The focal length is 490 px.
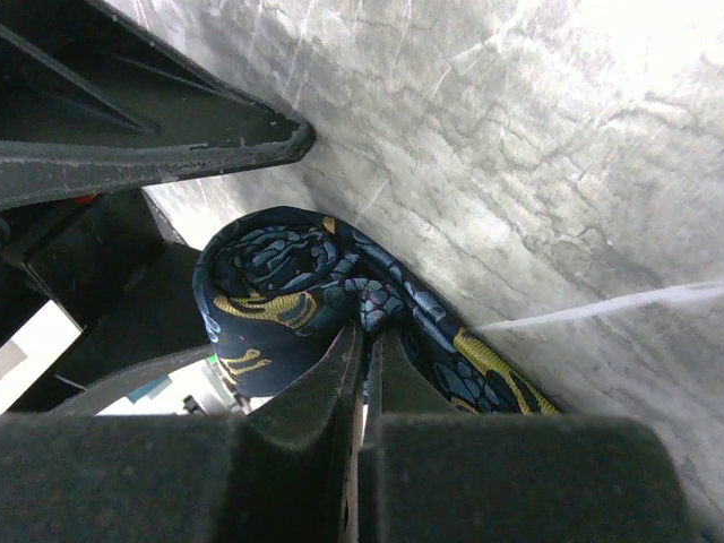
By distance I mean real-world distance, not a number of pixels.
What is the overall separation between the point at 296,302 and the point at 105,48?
0.088 m

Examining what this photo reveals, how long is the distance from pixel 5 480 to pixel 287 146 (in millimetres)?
103

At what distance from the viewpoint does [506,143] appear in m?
0.080

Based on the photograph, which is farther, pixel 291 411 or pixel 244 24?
pixel 244 24

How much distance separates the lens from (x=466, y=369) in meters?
0.122

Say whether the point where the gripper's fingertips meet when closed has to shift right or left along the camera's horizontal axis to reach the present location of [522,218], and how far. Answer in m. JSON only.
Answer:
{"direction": "right", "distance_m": 0.026}

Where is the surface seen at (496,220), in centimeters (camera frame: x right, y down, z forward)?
(2.6, -1.0, 9.3)

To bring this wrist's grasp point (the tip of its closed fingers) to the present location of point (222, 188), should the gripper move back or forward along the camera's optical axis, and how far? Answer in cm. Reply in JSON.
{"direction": "forward", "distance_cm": 9.3}

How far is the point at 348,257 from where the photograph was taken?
142mm

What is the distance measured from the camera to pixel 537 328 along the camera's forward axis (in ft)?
0.333

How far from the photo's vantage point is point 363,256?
14.1cm

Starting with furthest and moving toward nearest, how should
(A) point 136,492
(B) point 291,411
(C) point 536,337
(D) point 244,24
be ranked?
(D) point 244,24 → (C) point 536,337 → (B) point 291,411 → (A) point 136,492

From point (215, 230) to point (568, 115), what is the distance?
271mm

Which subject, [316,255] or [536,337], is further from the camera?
[316,255]

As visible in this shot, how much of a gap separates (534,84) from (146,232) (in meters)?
0.178

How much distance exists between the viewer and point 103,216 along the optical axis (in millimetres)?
182

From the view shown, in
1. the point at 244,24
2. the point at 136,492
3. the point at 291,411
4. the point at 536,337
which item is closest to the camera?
the point at 136,492

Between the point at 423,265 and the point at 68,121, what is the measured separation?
0.309 ft

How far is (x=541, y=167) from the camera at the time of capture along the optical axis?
3.02 inches

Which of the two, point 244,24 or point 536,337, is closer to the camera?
point 536,337

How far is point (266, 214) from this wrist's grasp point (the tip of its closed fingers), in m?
0.049

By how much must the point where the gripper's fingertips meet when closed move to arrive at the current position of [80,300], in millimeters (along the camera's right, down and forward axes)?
(-107, -7, 37)

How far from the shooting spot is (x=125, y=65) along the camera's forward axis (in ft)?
0.448

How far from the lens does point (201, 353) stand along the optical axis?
0.614 ft

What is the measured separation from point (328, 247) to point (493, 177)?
0.067 m

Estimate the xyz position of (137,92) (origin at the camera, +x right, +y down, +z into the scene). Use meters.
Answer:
(-0.058, -0.047, 0.131)

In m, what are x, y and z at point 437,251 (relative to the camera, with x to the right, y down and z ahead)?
(0.018, -0.005, 0.117)
